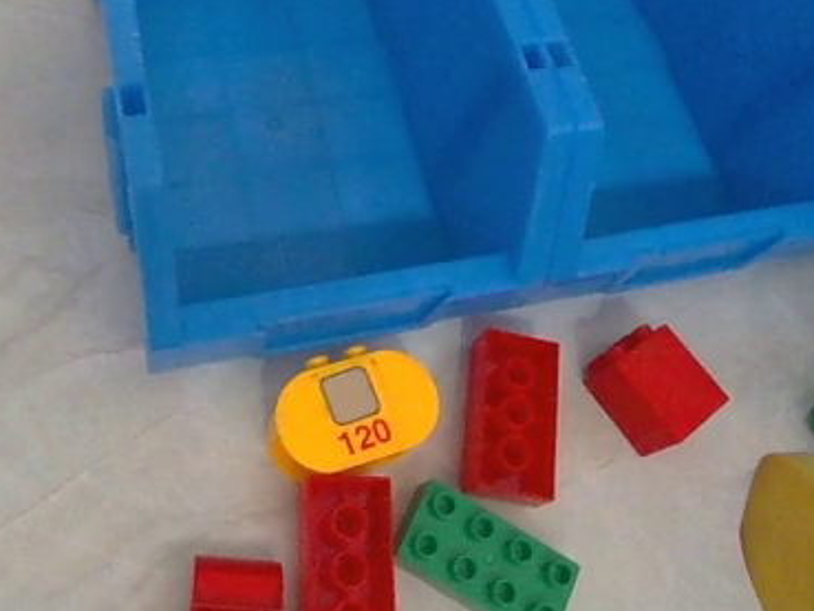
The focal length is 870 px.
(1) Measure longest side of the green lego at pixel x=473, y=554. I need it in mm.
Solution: Probably 66 mm.
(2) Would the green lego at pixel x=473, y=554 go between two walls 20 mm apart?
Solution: no
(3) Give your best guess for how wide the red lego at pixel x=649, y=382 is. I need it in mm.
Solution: 42 mm wide.
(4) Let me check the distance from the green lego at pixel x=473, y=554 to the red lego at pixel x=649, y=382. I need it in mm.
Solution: Straight line: 100 mm.
